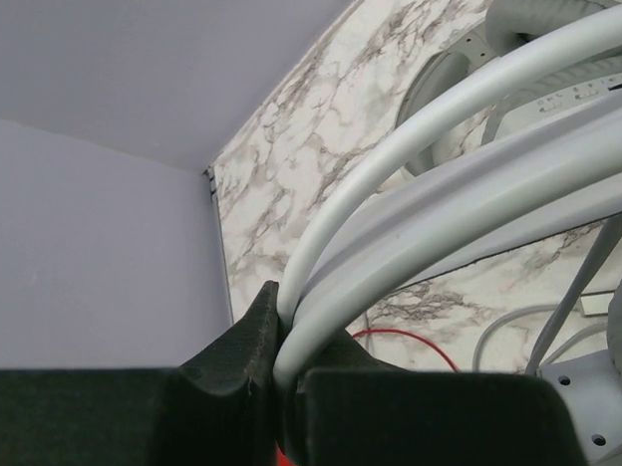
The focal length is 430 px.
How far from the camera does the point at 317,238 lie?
107 mm

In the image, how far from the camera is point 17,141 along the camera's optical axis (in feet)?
2.085

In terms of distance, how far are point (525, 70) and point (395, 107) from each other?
43.0cm

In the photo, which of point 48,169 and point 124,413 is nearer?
point 124,413

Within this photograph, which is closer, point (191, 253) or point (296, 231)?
point (296, 231)

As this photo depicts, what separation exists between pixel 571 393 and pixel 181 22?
593 millimetres

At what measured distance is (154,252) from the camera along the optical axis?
0.693 meters

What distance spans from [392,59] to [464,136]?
15.7cm

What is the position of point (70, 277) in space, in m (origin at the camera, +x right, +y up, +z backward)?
(-0.329, -0.061, -0.590)

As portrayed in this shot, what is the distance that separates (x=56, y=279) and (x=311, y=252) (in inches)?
22.94

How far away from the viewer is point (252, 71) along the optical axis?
0.664 meters

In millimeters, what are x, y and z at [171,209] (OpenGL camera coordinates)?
(-243, 41, -759)

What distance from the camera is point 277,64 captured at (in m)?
0.663

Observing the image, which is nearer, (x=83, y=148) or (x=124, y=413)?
(x=124, y=413)

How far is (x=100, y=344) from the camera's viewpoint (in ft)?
1.882

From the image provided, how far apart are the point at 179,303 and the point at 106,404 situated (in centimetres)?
68.2

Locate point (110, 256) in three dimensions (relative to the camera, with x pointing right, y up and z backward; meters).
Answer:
(-0.298, -0.035, -0.643)

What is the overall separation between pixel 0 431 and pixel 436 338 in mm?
409

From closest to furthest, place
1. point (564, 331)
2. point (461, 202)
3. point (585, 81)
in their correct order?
point (461, 202)
point (585, 81)
point (564, 331)

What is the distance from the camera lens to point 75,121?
674mm

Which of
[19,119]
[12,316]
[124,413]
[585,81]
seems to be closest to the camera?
[124,413]

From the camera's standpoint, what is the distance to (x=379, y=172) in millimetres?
100

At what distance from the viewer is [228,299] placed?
682 mm
